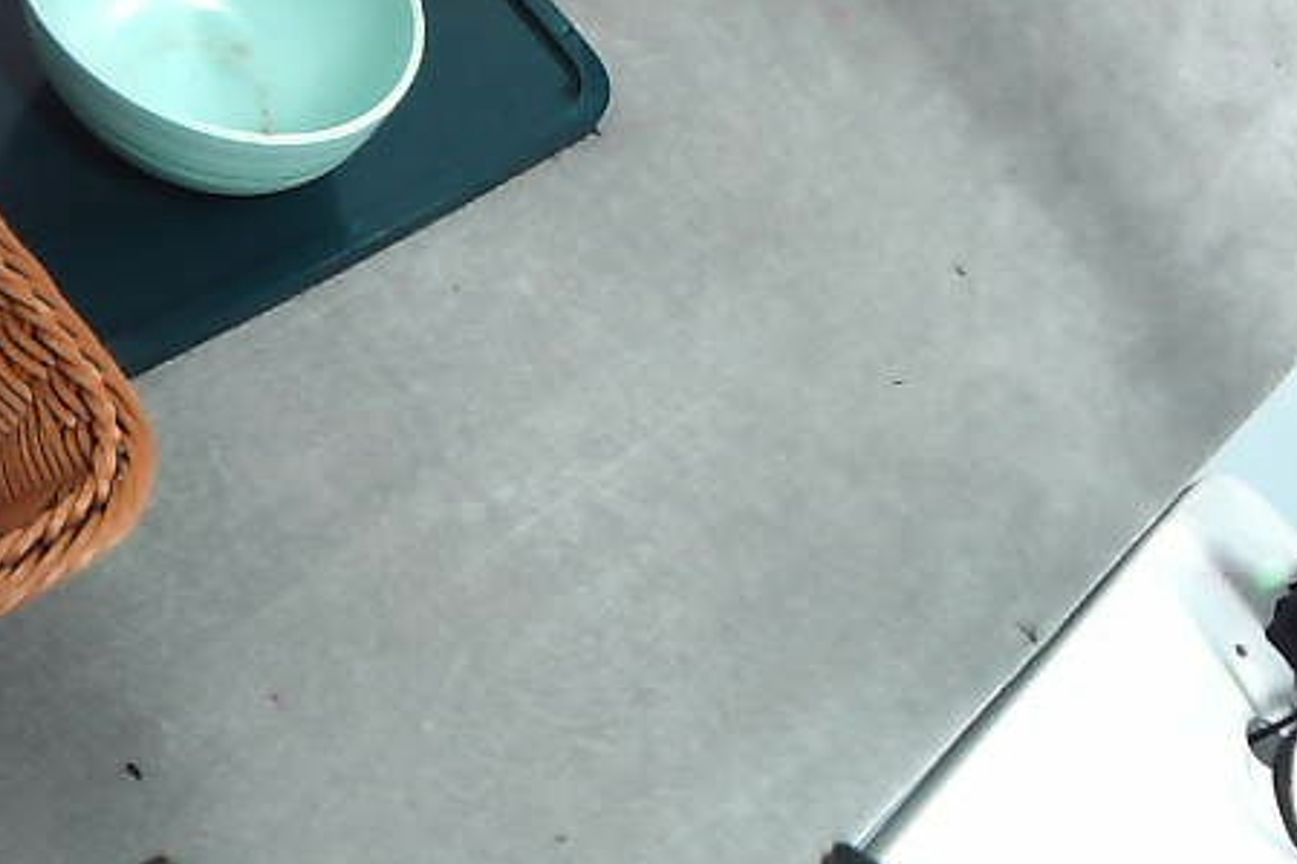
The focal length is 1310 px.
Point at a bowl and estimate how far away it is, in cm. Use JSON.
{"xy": [226, 24], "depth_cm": 44.9}
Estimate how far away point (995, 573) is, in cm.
48.8
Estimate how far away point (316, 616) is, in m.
0.383
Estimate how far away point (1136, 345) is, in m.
0.571
